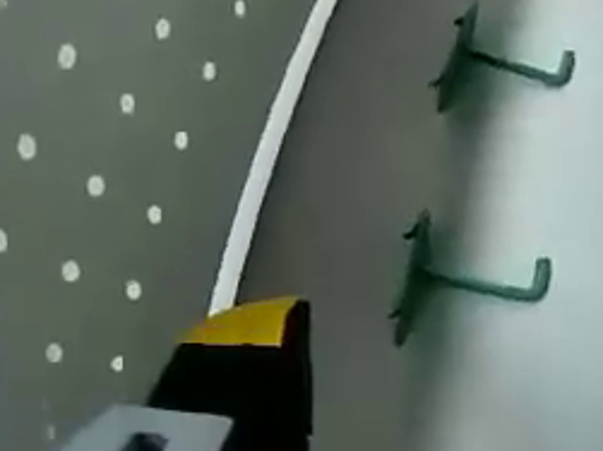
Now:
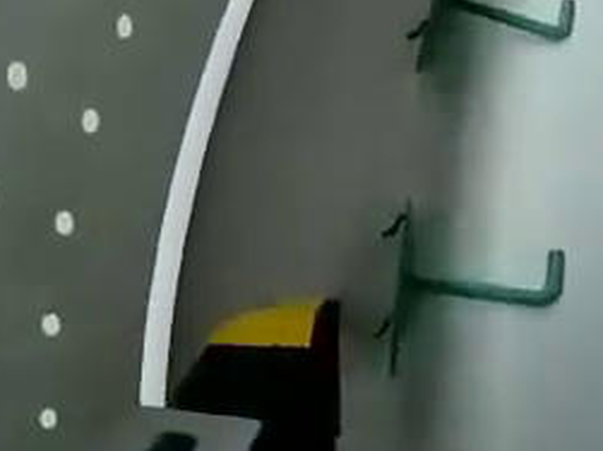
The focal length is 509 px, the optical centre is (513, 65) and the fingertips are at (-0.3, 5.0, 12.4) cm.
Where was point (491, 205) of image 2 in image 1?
[495, 219]
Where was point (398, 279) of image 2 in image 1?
[409, 273]
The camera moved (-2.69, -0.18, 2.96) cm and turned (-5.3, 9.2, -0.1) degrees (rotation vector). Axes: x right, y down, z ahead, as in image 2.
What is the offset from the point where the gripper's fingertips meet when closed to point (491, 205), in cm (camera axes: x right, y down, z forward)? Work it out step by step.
Same point in image 1: (495, 219)
Lens distortion: small
With the camera's turn undone = (495, 219) rotated by (5.3, -9.2, 0.1) degrees = (413, 171)
Disparity in x = 413 - 491 = -78 px
Pixels from centre = 413 - 513 = -100 px
Depth = (focal length * move right - pixels from centre * move ahead) / disparity = (509 * (-2.69) - (-100) * 2.96) / (-78) = (-1369.21 - (-296)) / (-78) = -1073.21 / (-78) = 13.8 cm
Right of the camera = (x - centre x) * depth / focal length = (491 - 513) * 13.8 / 509 = -0.6 cm
Down from the camera = (y - centre y) * depth / focal length = (205 - 65) * 13.8 / 509 = 3.8 cm
From the fingertips = (right, down, depth) - fingertips = (-0.6, 3.8, 13.8) - (-0.3, 5.0, 12.4) = (-0.3, -1.2, 1.4) cm
Between the fingers? maybe
